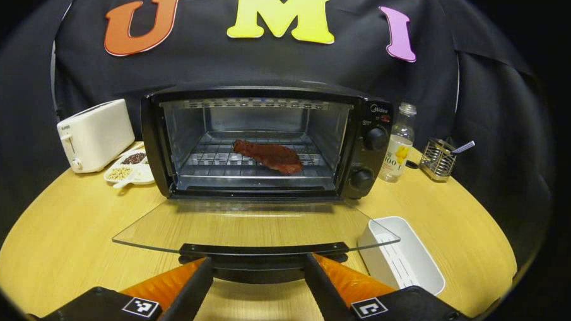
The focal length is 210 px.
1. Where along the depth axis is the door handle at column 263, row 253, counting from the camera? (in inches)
5.5in
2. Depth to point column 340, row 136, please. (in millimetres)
268mm
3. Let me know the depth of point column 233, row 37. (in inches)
18.6in
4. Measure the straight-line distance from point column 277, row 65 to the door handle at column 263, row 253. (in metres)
0.559m
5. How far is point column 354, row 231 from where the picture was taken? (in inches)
10.3in
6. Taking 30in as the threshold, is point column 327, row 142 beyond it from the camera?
no
